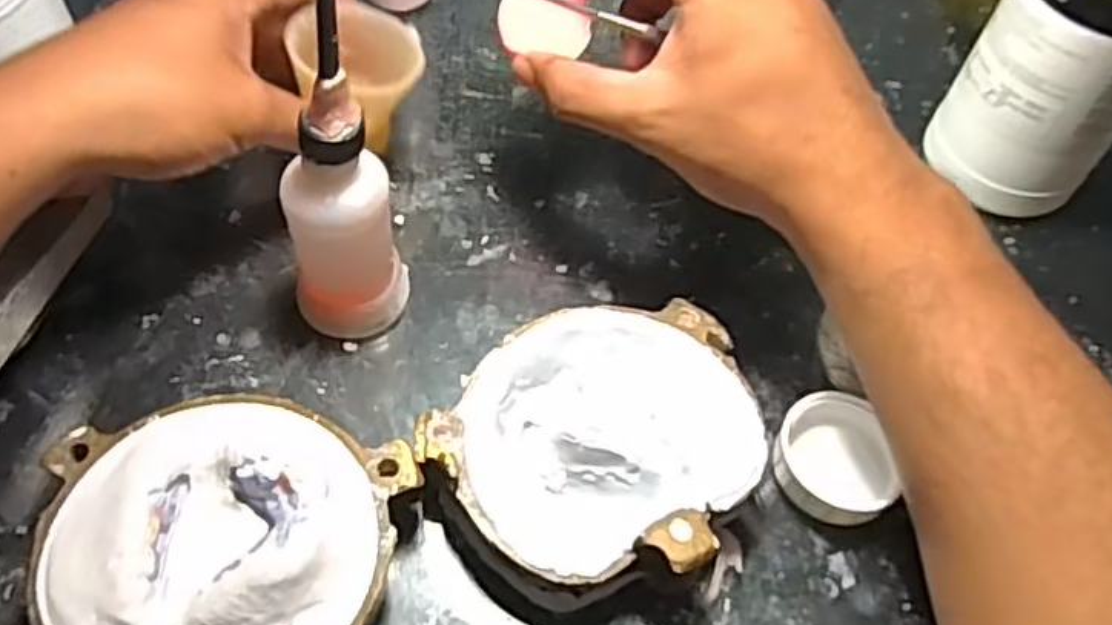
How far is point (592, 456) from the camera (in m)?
0.303
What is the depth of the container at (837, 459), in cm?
33.2
